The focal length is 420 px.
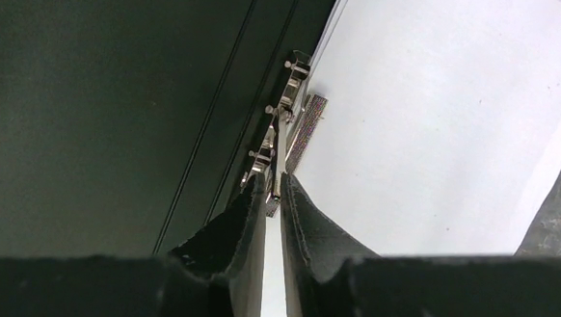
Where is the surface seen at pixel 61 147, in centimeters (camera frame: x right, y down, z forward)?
(-9.8, -0.5, 18.4)

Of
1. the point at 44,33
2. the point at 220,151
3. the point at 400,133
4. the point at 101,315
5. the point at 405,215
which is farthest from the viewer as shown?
the point at 405,215

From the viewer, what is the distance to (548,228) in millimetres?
327

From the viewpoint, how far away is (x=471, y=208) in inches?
11.37

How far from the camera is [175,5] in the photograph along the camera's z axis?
182 millimetres

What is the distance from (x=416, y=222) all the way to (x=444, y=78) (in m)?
0.094

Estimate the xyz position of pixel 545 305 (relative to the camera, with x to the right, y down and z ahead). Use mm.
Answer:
(20, 11, 32)

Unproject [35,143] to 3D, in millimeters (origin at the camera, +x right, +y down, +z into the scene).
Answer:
(-107, -7, 180)

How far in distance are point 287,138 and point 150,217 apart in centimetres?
8.0

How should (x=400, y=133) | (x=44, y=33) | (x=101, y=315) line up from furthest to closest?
(x=400, y=133) > (x=44, y=33) > (x=101, y=315)

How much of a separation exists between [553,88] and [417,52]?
0.119 m

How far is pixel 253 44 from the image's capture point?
7.86 inches

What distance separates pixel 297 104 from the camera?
8.49 inches

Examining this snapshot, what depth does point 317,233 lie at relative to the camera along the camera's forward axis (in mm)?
91

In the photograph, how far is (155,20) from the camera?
0.181m

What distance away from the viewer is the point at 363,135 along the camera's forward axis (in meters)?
0.239

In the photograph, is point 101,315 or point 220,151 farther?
point 220,151

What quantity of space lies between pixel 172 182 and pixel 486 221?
0.221m

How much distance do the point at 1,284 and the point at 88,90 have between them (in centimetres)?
16.5

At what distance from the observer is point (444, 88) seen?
248mm

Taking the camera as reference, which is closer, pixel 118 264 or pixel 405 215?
pixel 118 264

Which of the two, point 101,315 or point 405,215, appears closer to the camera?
point 101,315

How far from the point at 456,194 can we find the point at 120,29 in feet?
0.746
